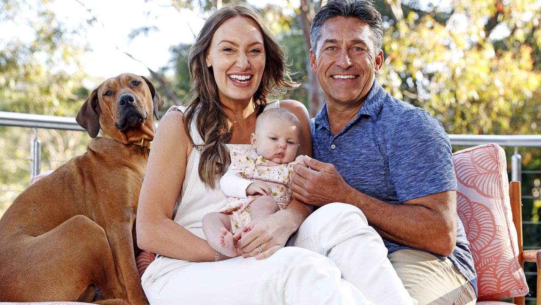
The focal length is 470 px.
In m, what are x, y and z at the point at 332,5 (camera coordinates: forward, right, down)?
(2.44, 0.33, -0.77)

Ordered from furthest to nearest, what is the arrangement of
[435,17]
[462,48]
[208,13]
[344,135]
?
[435,17], [208,13], [462,48], [344,135]

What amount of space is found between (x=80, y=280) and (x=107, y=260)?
0.16 meters

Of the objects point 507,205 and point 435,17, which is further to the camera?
point 435,17

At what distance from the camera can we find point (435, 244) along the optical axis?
79.9 inches

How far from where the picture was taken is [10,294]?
7.37ft

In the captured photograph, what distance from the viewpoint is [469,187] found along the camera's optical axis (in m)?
2.55

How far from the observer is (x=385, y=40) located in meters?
6.14

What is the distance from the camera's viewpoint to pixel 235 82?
2.33 m

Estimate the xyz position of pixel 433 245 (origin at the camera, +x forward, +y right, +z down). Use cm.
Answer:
(203, 71, 40)

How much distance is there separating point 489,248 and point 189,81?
26.1 ft

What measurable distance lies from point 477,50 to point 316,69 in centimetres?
504

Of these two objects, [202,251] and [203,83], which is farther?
[203,83]

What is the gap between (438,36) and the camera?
6.07 meters

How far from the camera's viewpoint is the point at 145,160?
290 centimetres

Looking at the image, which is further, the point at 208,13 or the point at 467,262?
the point at 208,13

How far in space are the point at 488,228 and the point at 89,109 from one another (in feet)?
8.12

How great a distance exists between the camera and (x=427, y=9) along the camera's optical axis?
8391 millimetres

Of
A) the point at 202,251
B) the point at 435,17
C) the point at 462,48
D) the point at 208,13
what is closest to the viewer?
the point at 202,251

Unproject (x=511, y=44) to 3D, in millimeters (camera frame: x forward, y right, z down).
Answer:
(8055, 4166, -1869)

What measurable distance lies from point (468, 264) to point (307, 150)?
37.9 inches

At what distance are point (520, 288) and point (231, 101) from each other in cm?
180

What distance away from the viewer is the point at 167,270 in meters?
2.04
